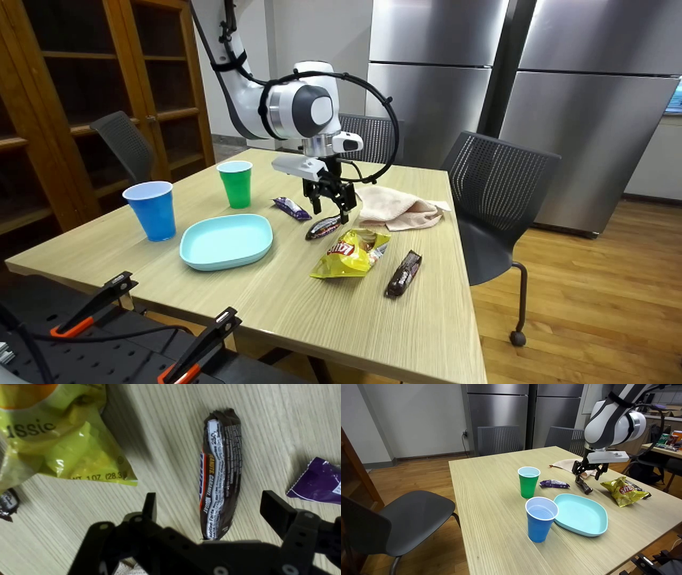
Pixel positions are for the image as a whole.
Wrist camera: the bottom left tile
<question>In the actual world, point (39, 508) is how far from the brown candy bar at (221, 477)? Answer in cm.</question>
<answer>21.3</answer>
<question>What is the depth value of the brown candy bar at (221, 477)? Answer in cm.</question>
<answer>16.2</answer>
<question>which of point (10, 506) and point (198, 398) does the camera see from farther away</question>
<answer>point (10, 506)</answer>
<question>Point (255, 468) is how far from the camera? Answer in cm.</question>
<answer>19.1</answer>
<question>Depth estimate for point (217, 423), please. Answer in cm.</question>
<answer>15.3</answer>
<question>distance from camera to point (217, 392)? Answer in cm.</question>
<answer>16.7</answer>
<question>What depth would a depth sensor at the camera report for point (39, 508)? Answer in cm.</question>
<answer>23.2</answer>
<question>What is the depth value of point (161, 440)? Answer in cm.</question>
<answer>18.8</answer>
